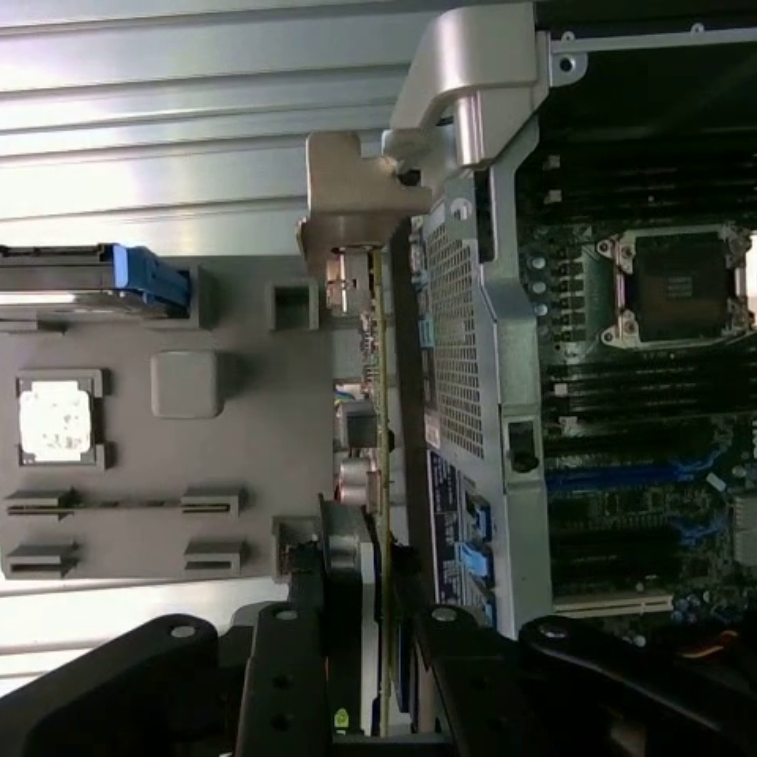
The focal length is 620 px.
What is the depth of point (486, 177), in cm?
25.0
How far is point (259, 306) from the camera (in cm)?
39.7
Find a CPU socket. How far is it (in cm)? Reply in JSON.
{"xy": [678, 276], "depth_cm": 38.4}
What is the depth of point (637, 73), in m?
0.262
